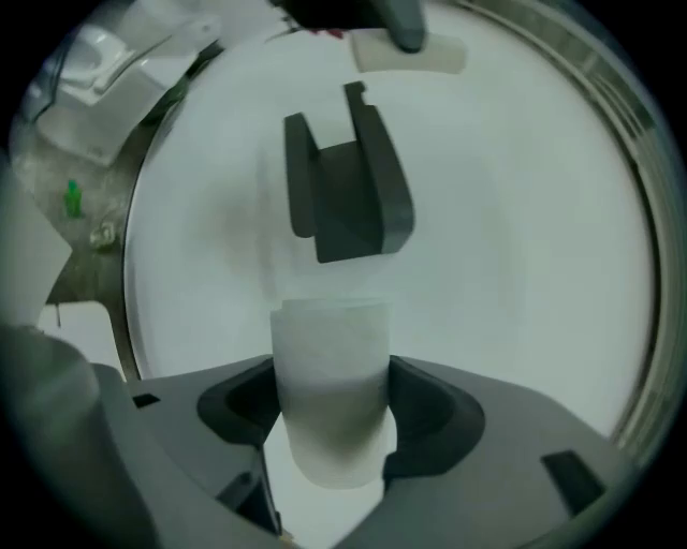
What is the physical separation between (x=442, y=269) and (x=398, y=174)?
125 mm

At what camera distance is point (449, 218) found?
17.2 centimetres

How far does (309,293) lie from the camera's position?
21.2cm

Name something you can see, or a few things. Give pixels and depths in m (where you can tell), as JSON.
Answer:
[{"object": "roll", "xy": [329, 385], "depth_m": 0.077}, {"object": "holder", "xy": [347, 189]}]

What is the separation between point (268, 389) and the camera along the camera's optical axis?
0.268 feet

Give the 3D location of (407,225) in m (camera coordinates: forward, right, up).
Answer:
(0.107, 0.044, 0.035)

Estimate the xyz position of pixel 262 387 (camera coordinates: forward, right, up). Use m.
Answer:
(0.076, -0.046, -0.064)

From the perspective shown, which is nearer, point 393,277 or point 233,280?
point 393,277

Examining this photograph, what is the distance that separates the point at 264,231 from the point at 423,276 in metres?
0.234

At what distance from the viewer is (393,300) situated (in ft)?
0.609

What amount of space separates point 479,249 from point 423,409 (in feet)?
0.615

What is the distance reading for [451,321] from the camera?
168 millimetres

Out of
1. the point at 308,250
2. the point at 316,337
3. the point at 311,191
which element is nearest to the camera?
the point at 316,337

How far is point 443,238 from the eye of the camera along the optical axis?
0.569 feet

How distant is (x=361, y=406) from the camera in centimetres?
8.0

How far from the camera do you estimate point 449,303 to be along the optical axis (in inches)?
6.69

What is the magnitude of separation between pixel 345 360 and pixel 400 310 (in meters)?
0.124

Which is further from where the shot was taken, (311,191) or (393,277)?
(393,277)
